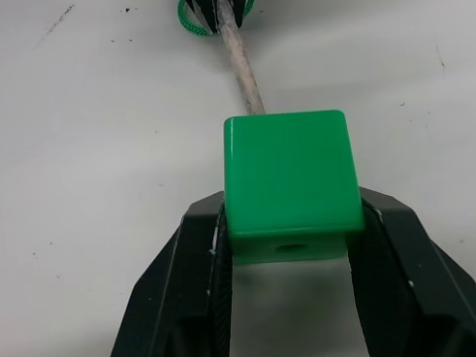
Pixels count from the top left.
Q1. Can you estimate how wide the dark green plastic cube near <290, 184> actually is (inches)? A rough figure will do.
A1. Roughly 1 in

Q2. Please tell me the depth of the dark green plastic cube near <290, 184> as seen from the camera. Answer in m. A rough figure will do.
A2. Roughly 0.08 m

